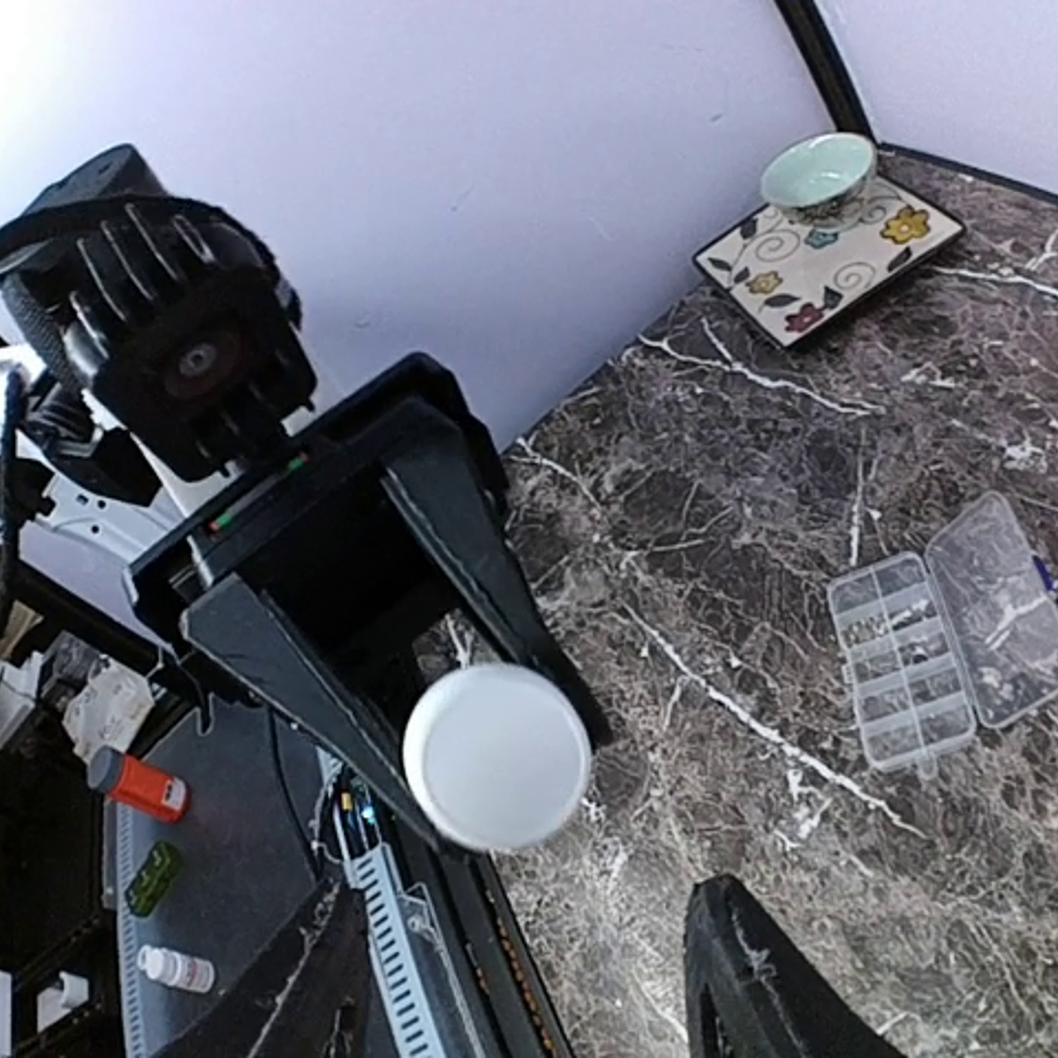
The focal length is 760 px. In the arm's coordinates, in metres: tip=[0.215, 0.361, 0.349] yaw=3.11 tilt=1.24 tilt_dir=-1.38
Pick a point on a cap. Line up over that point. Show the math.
Cap: at (497, 759)
Spot straight below the gripper: (886, 999)
Gap right in the image ≈ -0.006 m
Gap up in the image ≈ 0.025 m
Image right, in the arm's axes = (cos(yaw), sin(yaw)) = (cos(3.11), sin(3.11)) = (-1.000, 0.032)
Image up, in the arm's axes = (-sin(yaw), cos(yaw)) = (-0.032, -1.000)
Move = gap right × image right + gap up × image up = -0.006 × (-1.000, 0.032) + 0.025 × (-0.032, -1.000) = (0.005, -0.025) m
Target = tip + move = (0.215, 0.361) + (0.005, -0.025) = (0.220, 0.336) m
Length of the move = √(0.005² + (-0.025)²) = 0.025 m
Lined up before the move (within 0.02 m)? 0.025 ≥ 0.02, so no
